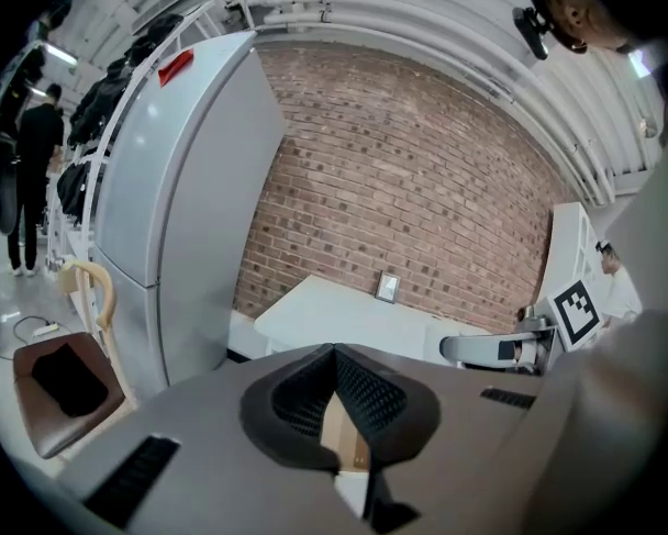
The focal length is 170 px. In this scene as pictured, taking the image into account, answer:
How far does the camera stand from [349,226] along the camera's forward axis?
862mm

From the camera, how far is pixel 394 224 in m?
0.853

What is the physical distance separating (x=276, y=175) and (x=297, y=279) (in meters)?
0.604

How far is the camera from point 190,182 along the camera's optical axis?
1.184 feet

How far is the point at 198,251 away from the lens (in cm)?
49.5

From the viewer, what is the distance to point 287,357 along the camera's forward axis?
8.6cm

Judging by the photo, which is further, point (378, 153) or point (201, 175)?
point (378, 153)

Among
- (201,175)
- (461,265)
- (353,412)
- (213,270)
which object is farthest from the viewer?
(461,265)

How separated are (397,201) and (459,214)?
407 millimetres

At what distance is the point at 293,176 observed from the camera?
834 millimetres

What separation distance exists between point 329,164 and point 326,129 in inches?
9.27

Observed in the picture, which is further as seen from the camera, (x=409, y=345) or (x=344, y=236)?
(x=344, y=236)

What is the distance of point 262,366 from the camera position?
0.074 meters

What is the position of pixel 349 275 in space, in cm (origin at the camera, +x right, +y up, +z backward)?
(8.6, -4.2, -89.4)

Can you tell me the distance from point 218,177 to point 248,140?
0.212 metres

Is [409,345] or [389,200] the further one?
[389,200]

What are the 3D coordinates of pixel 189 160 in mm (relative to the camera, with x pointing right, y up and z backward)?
(-398, 295, -323)

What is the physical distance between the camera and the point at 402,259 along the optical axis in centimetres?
87.5

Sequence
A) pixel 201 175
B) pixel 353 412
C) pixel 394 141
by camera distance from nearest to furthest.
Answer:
pixel 353 412
pixel 201 175
pixel 394 141

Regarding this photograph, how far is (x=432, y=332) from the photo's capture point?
0.599m

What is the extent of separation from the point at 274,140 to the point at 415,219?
0.853 metres

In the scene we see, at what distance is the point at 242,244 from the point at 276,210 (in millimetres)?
261

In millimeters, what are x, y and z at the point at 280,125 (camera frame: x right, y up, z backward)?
(-270, 725, -672)
